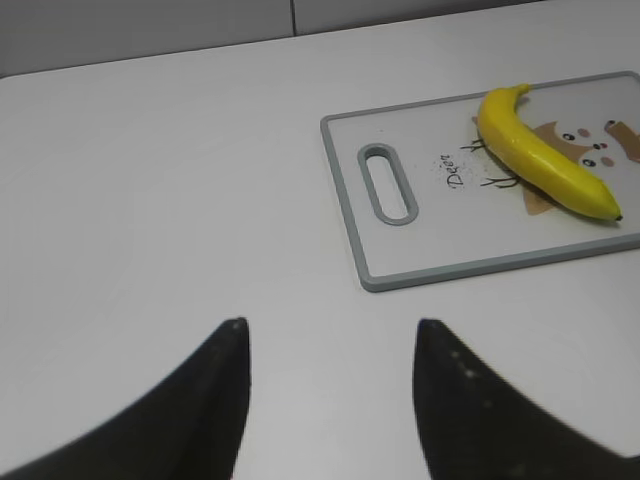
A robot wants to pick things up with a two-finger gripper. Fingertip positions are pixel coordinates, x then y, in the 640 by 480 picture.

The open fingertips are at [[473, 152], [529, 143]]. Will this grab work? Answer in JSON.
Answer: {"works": true}

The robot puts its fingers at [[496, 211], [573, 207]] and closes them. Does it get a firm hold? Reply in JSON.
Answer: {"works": false, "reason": "finger_hits_object"}

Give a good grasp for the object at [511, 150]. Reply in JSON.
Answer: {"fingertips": [[466, 158], [532, 128]]}

